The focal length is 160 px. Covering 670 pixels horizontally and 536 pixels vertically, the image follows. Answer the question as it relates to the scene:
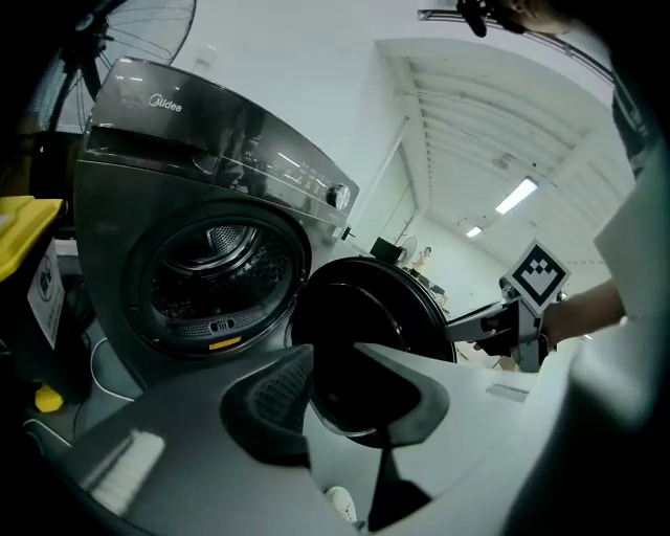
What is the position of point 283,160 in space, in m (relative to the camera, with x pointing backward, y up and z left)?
(-0.231, 0.183, 0.088)

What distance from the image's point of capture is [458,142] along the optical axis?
5.486ft

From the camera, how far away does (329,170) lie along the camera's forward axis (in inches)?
12.58

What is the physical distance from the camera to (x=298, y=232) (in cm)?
36.1

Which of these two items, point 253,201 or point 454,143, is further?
point 454,143

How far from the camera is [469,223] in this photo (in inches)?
152.84

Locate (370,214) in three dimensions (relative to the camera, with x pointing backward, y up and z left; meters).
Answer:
(-2.619, 0.933, -0.603)

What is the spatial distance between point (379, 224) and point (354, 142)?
2.102 meters

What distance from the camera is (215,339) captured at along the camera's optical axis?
1.191 ft

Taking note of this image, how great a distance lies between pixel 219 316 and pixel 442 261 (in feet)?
19.249

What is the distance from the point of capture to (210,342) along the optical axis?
1.157 feet

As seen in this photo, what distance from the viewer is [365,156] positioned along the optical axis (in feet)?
4.850

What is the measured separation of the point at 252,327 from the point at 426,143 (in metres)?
3.545

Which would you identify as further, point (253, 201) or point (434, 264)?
point (434, 264)

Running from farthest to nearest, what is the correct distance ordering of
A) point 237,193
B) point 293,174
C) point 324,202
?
point 324,202 → point 293,174 → point 237,193

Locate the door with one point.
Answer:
[366, 336]

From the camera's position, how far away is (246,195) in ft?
0.731

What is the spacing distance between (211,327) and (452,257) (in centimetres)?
599.8
